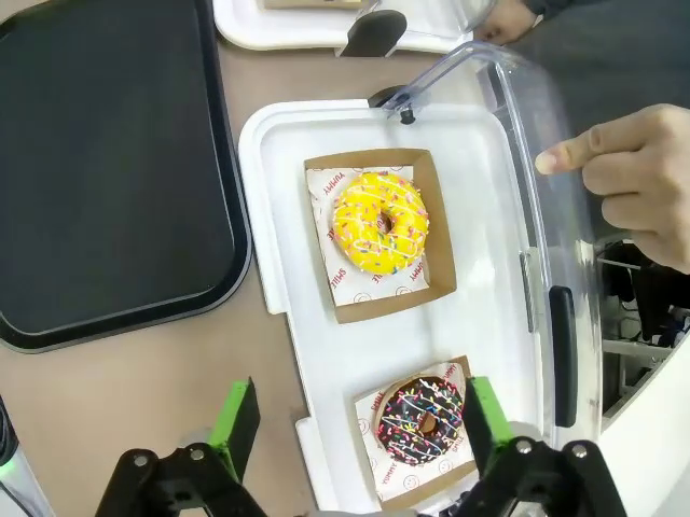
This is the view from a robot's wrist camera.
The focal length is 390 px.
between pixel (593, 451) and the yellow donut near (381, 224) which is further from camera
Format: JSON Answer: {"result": "yellow donut near (381, 224)"}
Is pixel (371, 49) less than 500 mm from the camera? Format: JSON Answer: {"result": true}
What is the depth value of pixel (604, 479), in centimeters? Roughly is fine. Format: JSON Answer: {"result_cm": 7}
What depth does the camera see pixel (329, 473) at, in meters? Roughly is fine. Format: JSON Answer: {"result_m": 0.34}
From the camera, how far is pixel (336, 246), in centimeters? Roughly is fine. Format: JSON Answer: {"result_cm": 35}
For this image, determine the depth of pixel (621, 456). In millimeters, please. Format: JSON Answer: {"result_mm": 573}
